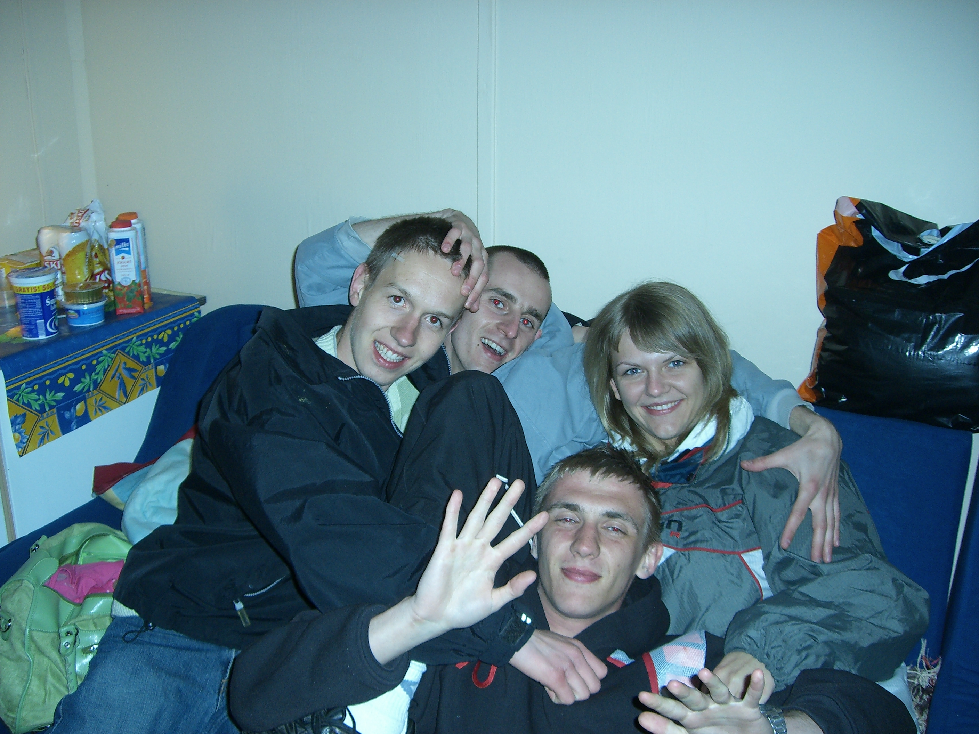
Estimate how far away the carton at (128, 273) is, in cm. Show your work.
Opposite edges: (120, 220), (130, 313)
Actual span ~ 19.3 cm
Span in the image = sqrt((130 - 120)**2 + (313 - 220)**2) = 94 px
Focal length ~ 1070 px
Depth = focal length * actual span / span in the image = 1070 * 19.3 / 94 = 219.7 cm
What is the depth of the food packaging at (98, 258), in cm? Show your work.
Opposite edges: (71, 211), (113, 308)
Actual span ~ 22.4 cm
Span in the image = sqrt((113 - 71)**2 + (308 - 211)**2) = 106 px
Depth = focal length * actual span / span in the image = 1070 * 22.4 / 106 = 226.1 cm
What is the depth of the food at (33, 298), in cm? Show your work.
Opposite edges: (33, 267), (33, 340)
Actual span ~ 13.5 cm
Span in the image = 340 - 267 = 73 px
Depth = focal length * actual span / span in the image = 1070 * 13.5 / 73 = 197.9 cm
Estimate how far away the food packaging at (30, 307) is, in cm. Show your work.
Opposite edges: (33, 267), (33, 339)
Actual span ~ 13.5 cm
Span in the image = 339 - 267 = 72 px
Depth = focal length * actual span / span in the image = 1070 * 13.5 / 72 = 200.6 cm
